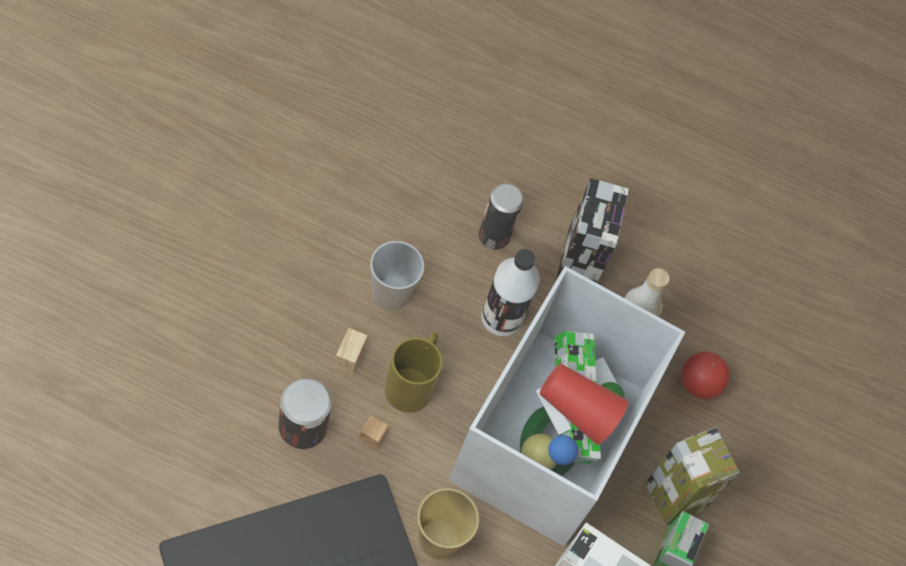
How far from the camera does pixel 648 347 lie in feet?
7.268

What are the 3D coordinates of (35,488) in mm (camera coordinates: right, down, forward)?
(-606, 299, 2126)

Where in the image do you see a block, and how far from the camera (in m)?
(350, 351), 2.242 m

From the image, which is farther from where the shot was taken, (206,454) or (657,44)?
(657,44)

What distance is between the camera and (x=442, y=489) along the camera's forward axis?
210.2 centimetres

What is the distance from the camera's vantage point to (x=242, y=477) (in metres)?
2.177

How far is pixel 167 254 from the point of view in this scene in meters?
2.322

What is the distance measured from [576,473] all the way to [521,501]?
0.142 meters

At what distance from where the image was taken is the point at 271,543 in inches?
83.71

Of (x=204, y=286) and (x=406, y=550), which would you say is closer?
(x=406, y=550)

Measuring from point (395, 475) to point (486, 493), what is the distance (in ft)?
0.465

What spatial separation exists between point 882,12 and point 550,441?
1170 mm

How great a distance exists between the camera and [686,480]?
2111 millimetres

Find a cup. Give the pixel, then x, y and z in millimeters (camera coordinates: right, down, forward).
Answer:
(395, 273), at (-92, -15, 2340)

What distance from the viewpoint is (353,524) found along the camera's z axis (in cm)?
215.5

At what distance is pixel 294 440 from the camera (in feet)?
7.137

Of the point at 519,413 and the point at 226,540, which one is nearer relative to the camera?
the point at 226,540

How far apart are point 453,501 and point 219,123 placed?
770mm

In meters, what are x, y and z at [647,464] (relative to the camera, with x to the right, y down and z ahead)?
(0.302, 0.282, 2.275)
